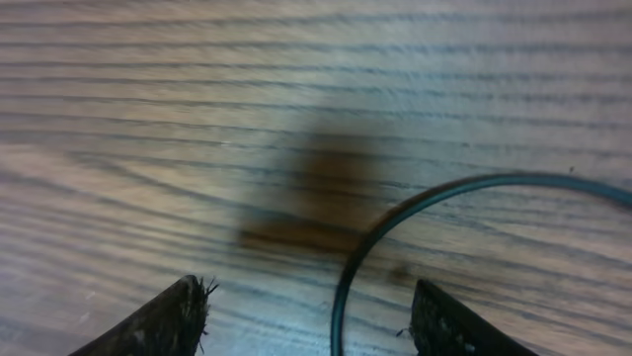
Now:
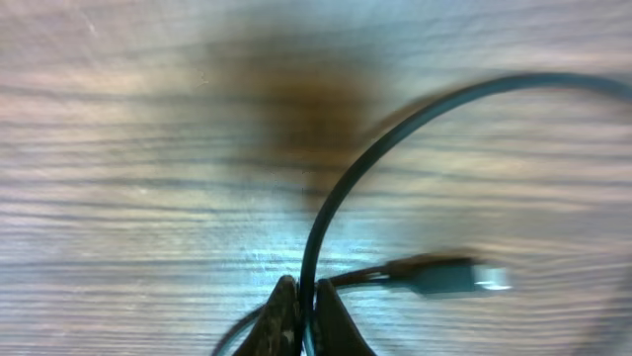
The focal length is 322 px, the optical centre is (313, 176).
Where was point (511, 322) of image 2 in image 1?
out of view
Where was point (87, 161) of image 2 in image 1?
[180, 253]
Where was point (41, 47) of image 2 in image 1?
[179, 150]
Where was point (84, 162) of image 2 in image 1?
[177, 253]
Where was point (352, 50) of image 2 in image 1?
[452, 209]
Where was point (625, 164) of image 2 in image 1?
out of view
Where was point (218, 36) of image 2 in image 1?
[335, 172]
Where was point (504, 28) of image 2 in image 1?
[597, 218]
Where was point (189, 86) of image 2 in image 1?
[296, 208]
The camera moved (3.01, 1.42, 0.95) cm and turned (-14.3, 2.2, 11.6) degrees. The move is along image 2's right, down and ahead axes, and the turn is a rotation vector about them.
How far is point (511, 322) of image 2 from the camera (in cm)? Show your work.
Match in image 1: out of view, so can't triangulate
Estimated depth ≈ 13.2 cm
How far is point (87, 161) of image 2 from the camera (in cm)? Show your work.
Match in image 1: (180, 253)
Lens distortion: small
Without the rotation = (180, 253) rotated by (14.3, -2.2, -11.6) degrees = (181, 198)
Parallax in x = 181 - 87 = 94 px
Pixels from centre = 181 - 313 = -132 px
Depth = (focal length · move right - pixels from centre · move ahead) / parallax = (322 · 3.01 - (-132) · 0.95) / 94 = (969.22 - (-125.4)) / 94 = 1094.62 / 94 = 11.6 cm
